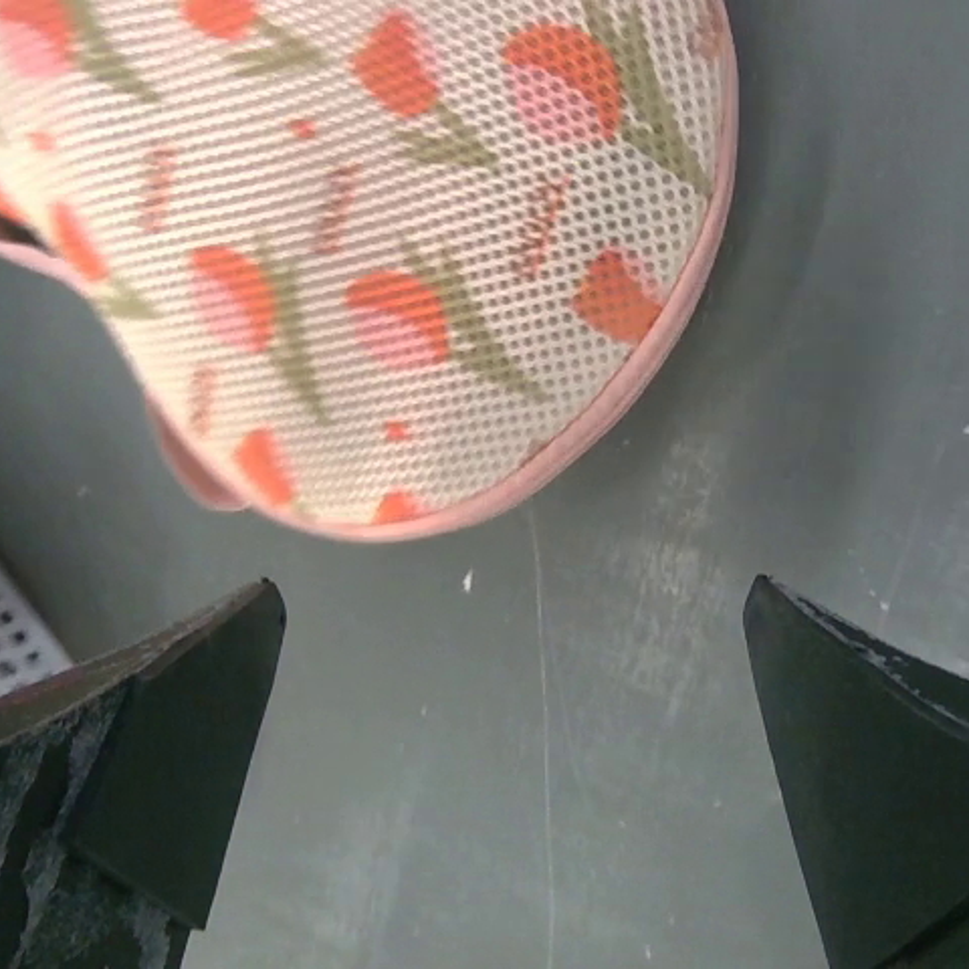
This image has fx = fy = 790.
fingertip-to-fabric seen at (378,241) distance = 9.5 cm
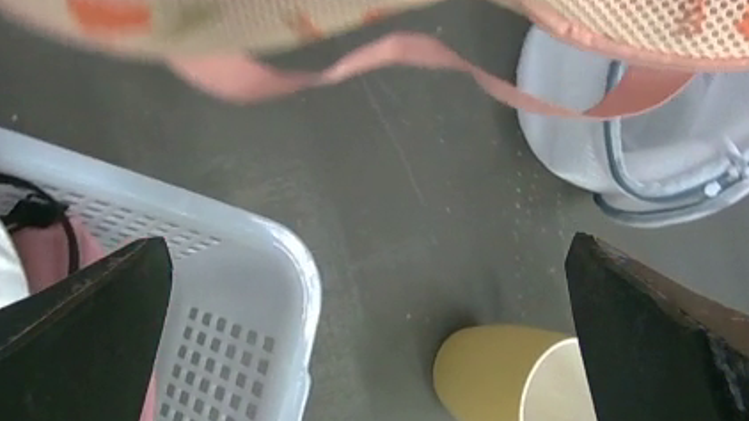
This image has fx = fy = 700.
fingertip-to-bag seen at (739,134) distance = 38.3 cm
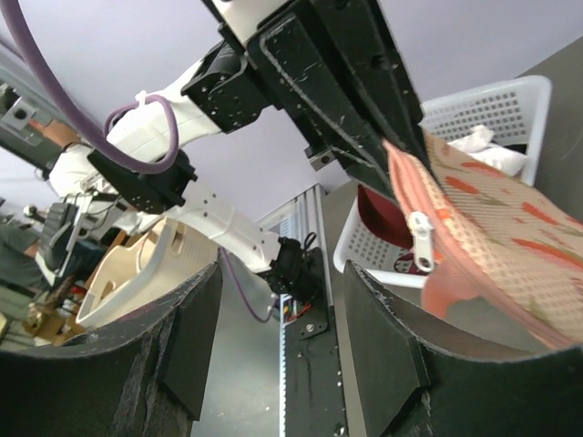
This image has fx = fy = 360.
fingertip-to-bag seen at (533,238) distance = 12.5 cm
